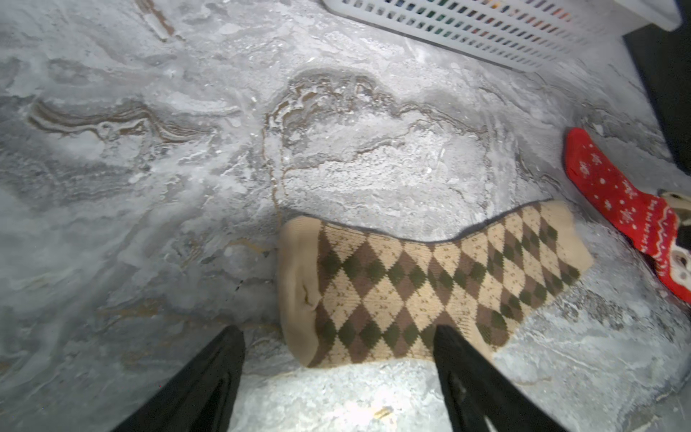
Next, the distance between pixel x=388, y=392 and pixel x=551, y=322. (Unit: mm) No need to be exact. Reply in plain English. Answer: About 170 mm, straight-line.
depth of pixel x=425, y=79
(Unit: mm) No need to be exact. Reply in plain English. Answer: Pixel x=425, y=79 sits about 239 mm away.
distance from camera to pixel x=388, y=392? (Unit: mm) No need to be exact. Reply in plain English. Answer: That's 154 mm.
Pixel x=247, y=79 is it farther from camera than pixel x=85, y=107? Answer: Yes
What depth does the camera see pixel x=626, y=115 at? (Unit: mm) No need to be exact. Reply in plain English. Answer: Looks like 377 mm.
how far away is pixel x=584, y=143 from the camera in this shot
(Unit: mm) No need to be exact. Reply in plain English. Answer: It's about 298 mm away.
